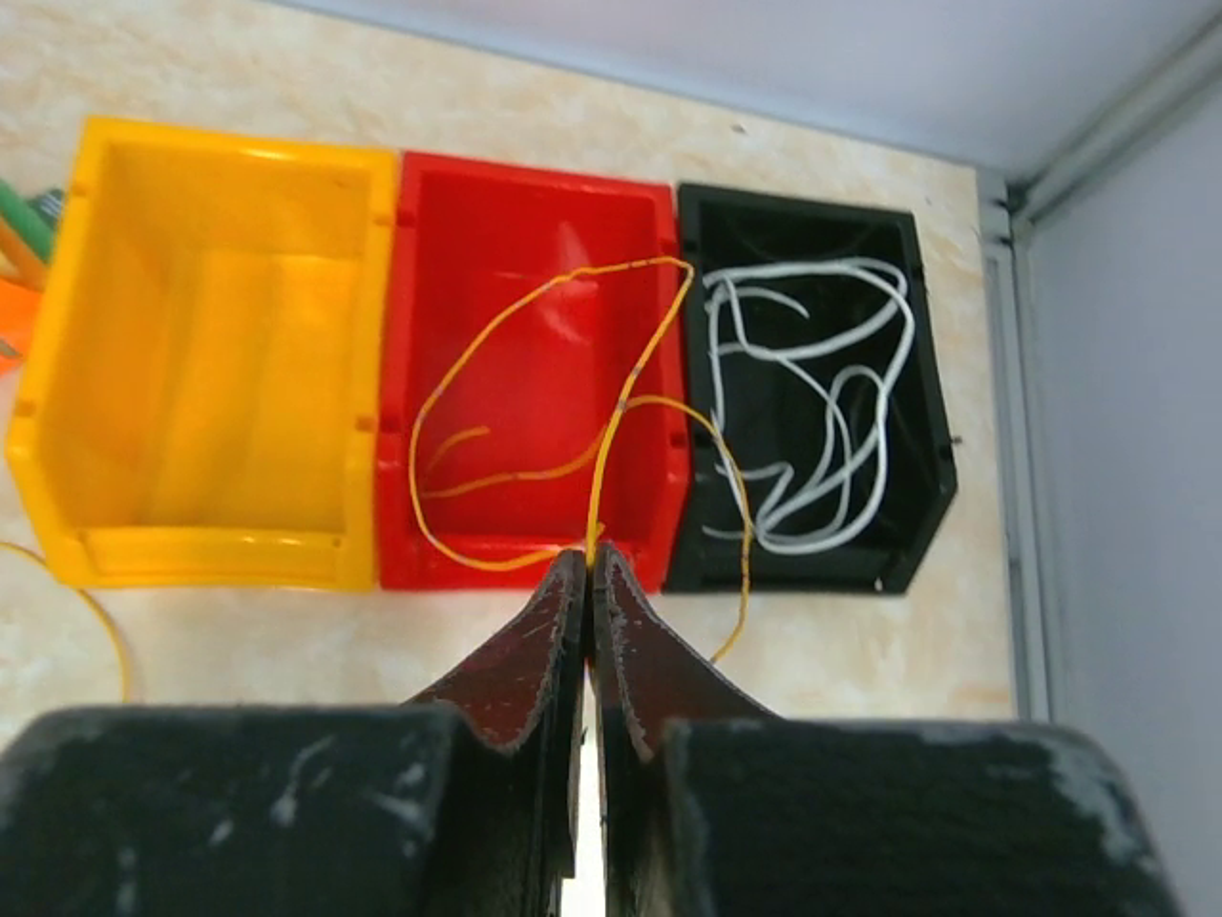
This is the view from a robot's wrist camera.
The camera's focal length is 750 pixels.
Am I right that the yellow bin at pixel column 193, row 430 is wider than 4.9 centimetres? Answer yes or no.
Yes.
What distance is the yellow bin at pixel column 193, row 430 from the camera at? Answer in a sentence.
From the viewpoint of this photo, the yellow bin at pixel column 193, row 430 is 33.7 centimetres away.
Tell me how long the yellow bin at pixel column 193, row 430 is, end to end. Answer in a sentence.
Based on the photo, the length of the yellow bin at pixel column 193, row 430 is estimated at 18.0 centimetres.
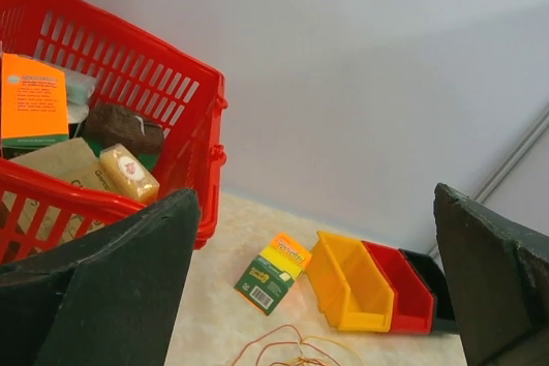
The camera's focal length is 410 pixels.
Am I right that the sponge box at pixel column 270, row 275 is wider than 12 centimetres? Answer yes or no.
No.
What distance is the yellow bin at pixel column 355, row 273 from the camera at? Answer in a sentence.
From the viewpoint of this photo, the yellow bin at pixel column 355, row 273 is 81.3 centimetres away.
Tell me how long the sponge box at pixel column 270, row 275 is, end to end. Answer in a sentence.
Based on the photo, the length of the sponge box at pixel column 270, row 275 is estimated at 12.8 centimetres.
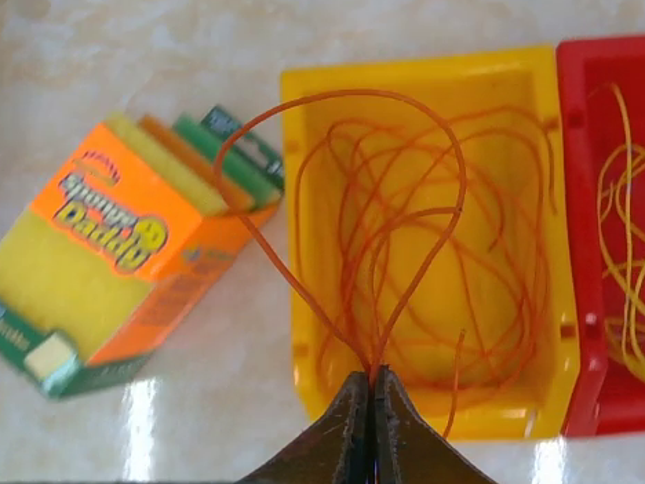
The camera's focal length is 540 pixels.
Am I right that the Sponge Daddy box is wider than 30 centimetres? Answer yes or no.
No.
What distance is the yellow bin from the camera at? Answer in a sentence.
From the viewpoint of this photo, the yellow bin is 24.7 centimetres away.
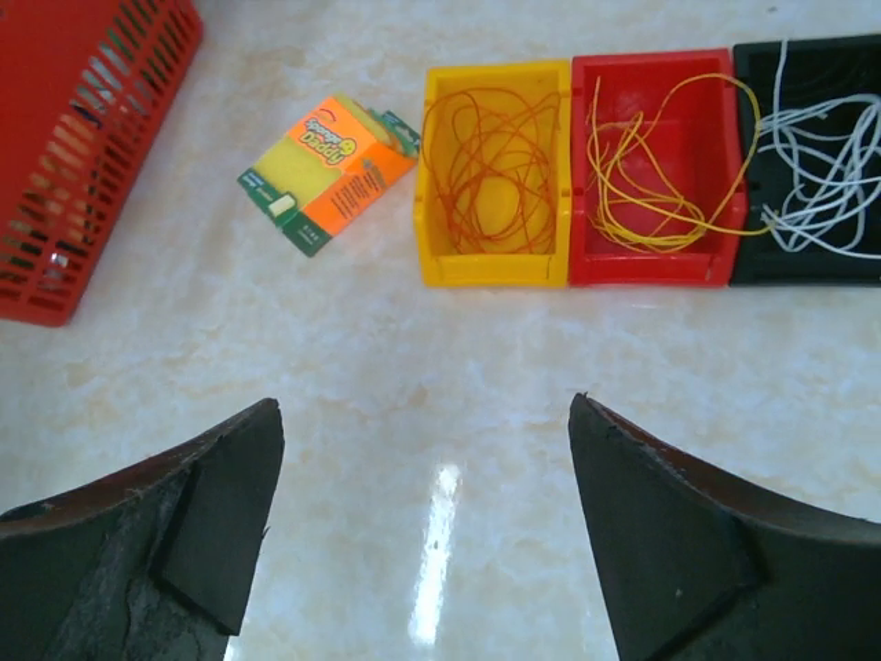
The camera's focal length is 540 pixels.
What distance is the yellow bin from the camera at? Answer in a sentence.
From the viewpoint of this photo, the yellow bin is 44.2 centimetres away.
